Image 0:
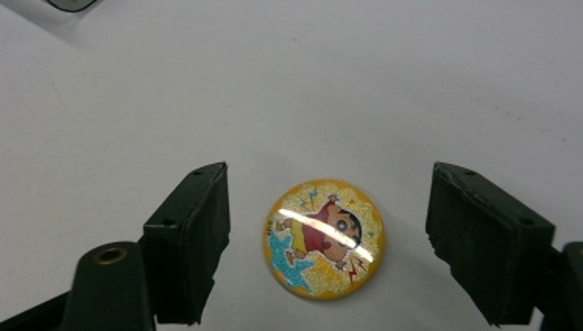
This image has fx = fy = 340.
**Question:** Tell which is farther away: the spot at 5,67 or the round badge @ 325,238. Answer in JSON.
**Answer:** {"estimate": "spot at 5,67"}

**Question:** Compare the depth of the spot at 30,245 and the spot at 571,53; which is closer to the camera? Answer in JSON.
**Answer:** {"estimate": "spot at 30,245"}

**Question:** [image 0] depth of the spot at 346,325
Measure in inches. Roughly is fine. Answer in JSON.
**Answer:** {"estimate_in": 5}

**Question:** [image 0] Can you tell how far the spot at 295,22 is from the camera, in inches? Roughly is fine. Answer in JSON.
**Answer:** {"estimate_in": 7}

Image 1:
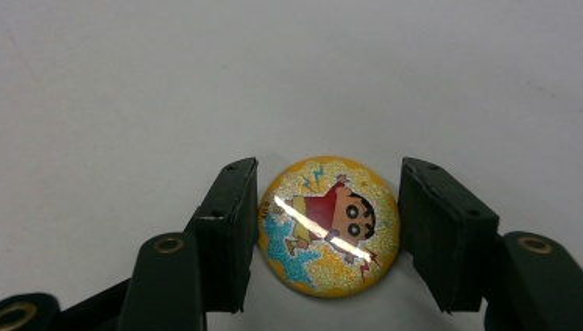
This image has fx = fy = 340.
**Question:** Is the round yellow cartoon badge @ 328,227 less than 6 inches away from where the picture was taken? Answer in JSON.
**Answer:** {"estimate": true}

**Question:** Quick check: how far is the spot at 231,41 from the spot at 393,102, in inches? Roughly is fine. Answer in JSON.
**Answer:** {"estimate_in": 3}

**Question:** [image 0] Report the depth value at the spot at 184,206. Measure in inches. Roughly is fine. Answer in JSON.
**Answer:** {"estimate_in": 3}

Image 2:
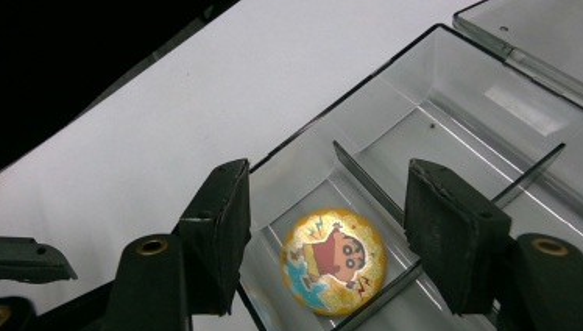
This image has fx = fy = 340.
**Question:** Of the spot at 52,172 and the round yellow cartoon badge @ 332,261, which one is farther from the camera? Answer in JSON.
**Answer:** {"estimate": "spot at 52,172"}

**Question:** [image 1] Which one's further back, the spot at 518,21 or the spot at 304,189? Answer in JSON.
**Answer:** {"estimate": "spot at 518,21"}

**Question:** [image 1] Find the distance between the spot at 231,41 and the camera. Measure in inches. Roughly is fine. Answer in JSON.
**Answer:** {"estimate_in": 6}

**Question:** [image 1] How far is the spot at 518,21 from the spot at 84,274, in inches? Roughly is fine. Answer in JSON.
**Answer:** {"estimate_in": 8}

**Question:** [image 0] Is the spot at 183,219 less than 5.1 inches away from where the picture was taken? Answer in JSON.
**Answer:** {"estimate": true}

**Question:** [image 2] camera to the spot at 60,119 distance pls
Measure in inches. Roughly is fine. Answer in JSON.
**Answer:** {"estimate_in": 50}

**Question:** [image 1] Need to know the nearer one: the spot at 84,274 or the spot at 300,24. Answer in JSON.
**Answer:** {"estimate": "spot at 84,274"}

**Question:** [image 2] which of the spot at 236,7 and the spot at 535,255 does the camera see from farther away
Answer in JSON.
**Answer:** {"estimate": "spot at 236,7"}

